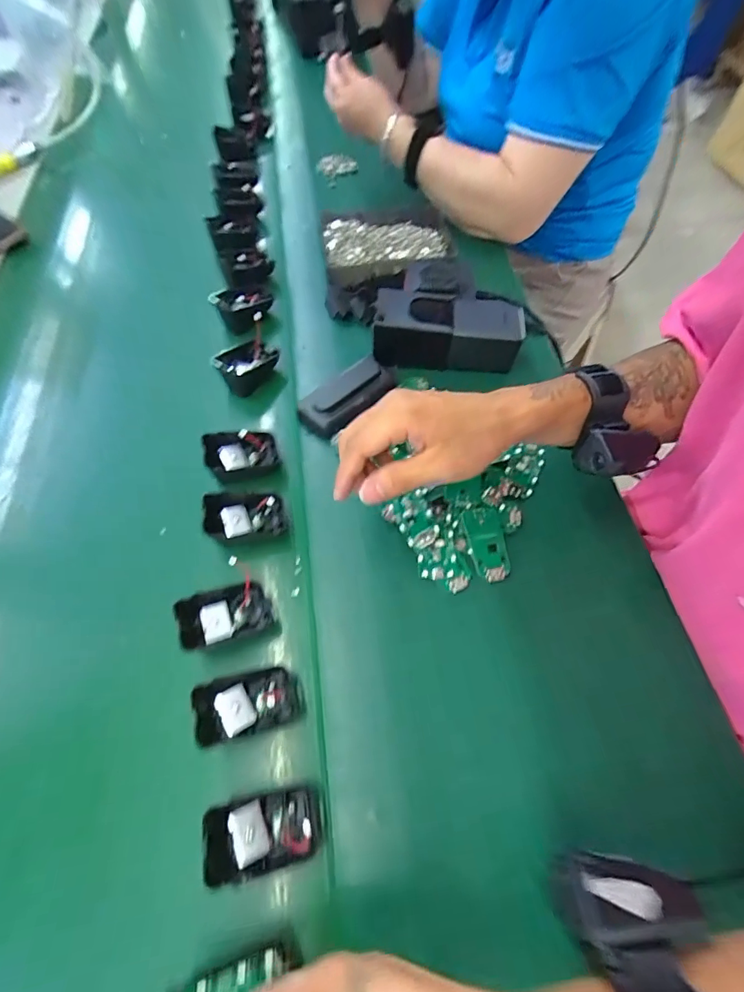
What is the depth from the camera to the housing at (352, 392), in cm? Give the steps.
Edge pixels: (309, 432), (387, 368)
True size across the line of sight ~ 10.4 cm
Size in the image = sqrt((387 - 309)**2 + (432 - 368)**2) = 101 px
Focal length ~ 450 px
Depth = focal length * true size / size in the image = 450 * 10.4 / 101 = 46.3 cm
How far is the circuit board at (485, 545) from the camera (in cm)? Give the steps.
Edge pixels: (478, 507), (494, 582)
True size across the line of sight ~ 6.8 cm
Size in the image = sqrt((494 - 478)**2 + (582 - 507)**2) = 77 px
Depth = focal length * true size / size in the image = 450 * 6.8 / 77 = 39.7 cm
